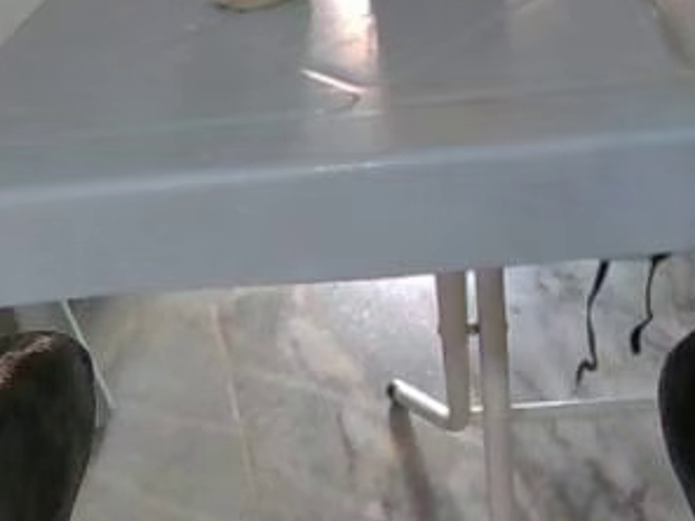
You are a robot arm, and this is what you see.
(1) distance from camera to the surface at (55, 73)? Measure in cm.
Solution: The camera is 40 cm from the surface at (55, 73).
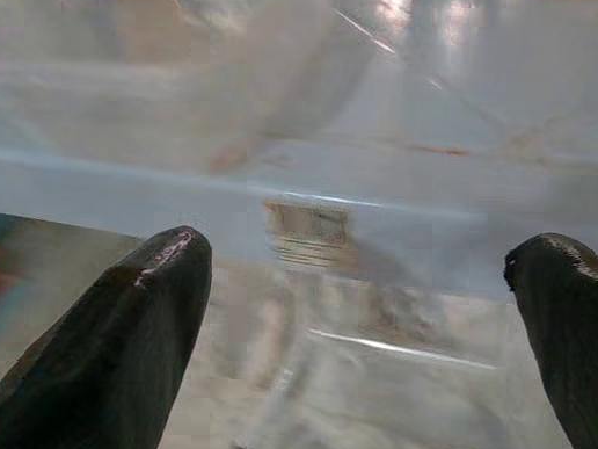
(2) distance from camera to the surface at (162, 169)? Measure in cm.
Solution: The camera is 18 cm from the surface at (162, 169).
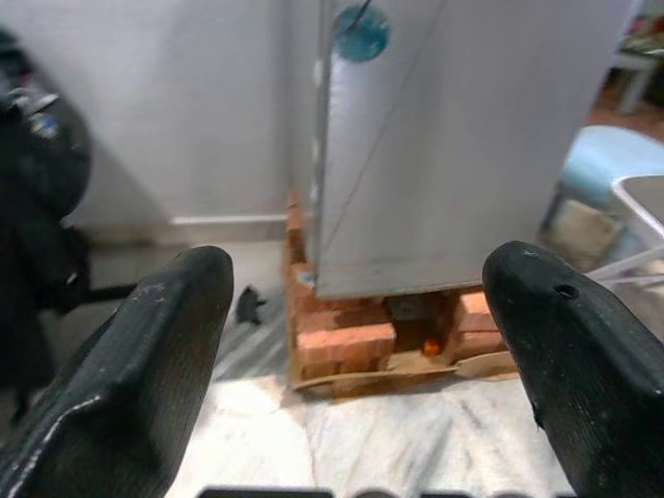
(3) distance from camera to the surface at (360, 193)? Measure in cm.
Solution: The camera is 70 cm from the surface at (360, 193).
